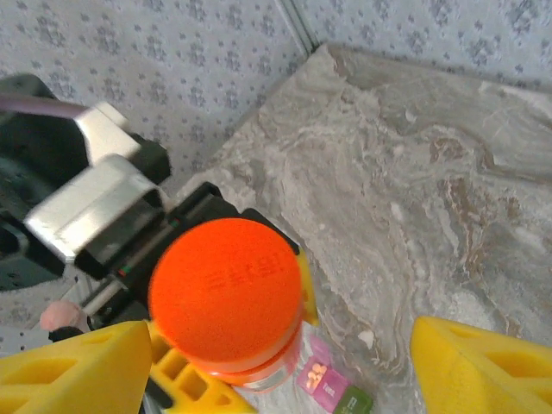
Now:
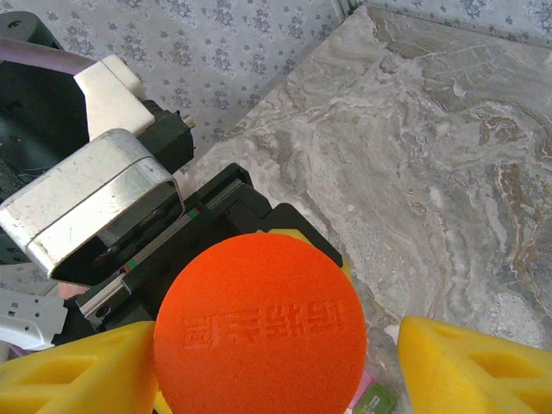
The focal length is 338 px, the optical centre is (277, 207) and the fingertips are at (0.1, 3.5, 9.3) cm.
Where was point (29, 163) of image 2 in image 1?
[34, 194]
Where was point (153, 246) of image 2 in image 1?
[142, 253]
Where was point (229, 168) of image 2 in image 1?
[203, 186]
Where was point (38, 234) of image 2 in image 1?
[59, 230]
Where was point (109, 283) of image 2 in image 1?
[109, 285]
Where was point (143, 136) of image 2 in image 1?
[133, 159]
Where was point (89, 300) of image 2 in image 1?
[92, 302]
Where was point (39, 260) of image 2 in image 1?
[59, 251]
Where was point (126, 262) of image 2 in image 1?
[122, 267]
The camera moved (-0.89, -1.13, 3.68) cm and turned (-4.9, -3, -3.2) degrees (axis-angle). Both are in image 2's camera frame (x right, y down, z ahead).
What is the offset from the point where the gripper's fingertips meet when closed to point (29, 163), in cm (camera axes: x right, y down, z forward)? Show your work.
In image 1: (34, 194)
Lens distortion: small
With the camera's turn undone = (34, 194) rotated by (4.9, 3, 3.2) degrees = (60, 153)
Parallax in x = 60 - 29 = 31 px
Pixels from centre = 60 - 277 = -217 px
Depth = (focal length * move right - pixels from centre * move ahead) / parallax = (338 * (-0.89) - (-217) * 3.68) / 31 = (-300.82 - (-798.56)) / 31 = 497.74 / 31 = 16.1 cm
Right of the camera ≈ -12.0 cm
Down from the camera ≈ -2.1 cm
Offset = (right, down, depth) - fingertips = (-12.0, -2.1, 16.1) - (0.1, 3.5, 9.3) = (-12.1, -5.6, 6.8) cm
If I closed now, would that point be between the fingertips? no
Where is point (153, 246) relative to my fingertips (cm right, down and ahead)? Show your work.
In image 1: (142, 253)
Lens distortion: small
With the camera's turn undone = (142, 253) rotated by (4.9, 3, 3.2) degrees = (161, 216)
Parallax in y = 216 - 246 = -30 px
Pixels from centre = 216 - 207 = 9 px
Depth = (focal length * move down - pixels from centre * move ahead) / parallax = (338 * (-1.13) - 9 * 3.68) / (-30) = (-381.94 - 33.12) / (-30) = -415.06 / (-30) = 13.8 cm
Right of the camera = (x - centre x) * depth / focal length = (153 - 277) * 13.8 / 338 = -5.1 cm
Down from the camera = (y - centre y) * depth / focal length = (246 - 207) * 13.8 / 338 = 1.6 cm
Offset = (right, down, depth) - fingertips = (-5.1, 1.6, 13.8) - (0.1, 3.5, 9.3) = (-5.2, -1.9, 4.5) cm
If I closed now, would that point be between the fingertips? no
